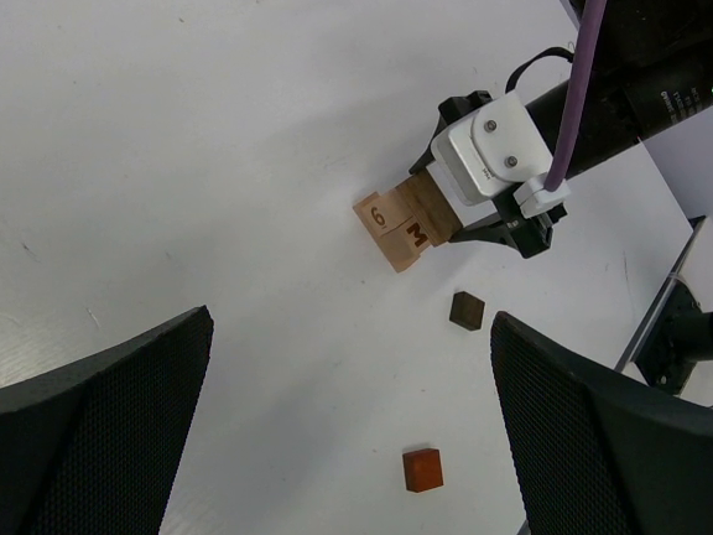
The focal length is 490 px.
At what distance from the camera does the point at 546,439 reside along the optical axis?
101mm

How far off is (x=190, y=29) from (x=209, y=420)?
316 mm

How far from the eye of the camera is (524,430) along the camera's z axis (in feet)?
0.377

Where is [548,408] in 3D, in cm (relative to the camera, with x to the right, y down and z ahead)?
(4.0, 2.9, 10.0)

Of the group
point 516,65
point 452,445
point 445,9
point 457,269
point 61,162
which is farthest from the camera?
point 516,65

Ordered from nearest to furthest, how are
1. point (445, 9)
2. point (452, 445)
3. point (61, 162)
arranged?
point (61, 162) < point (452, 445) < point (445, 9)

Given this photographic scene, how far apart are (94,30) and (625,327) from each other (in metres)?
0.657

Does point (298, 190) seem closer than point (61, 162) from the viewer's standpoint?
No

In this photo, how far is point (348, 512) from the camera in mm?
375

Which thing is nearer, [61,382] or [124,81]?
[61,382]

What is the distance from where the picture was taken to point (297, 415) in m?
0.373

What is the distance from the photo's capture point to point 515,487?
464 mm

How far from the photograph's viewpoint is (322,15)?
0.483 m

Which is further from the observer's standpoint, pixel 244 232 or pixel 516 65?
pixel 516 65

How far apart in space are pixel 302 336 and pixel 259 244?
0.081 m

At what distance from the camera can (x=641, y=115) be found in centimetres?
26.9

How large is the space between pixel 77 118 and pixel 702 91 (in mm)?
396

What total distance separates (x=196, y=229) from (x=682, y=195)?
2.706 ft

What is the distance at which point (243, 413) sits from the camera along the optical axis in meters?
0.354

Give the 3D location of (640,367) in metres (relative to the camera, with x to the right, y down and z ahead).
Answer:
(0.360, 0.126, 0.602)

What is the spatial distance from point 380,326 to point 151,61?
0.287m

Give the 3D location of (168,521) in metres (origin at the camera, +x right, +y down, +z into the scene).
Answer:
(-0.121, 0.164, 0.314)

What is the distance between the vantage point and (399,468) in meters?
0.406
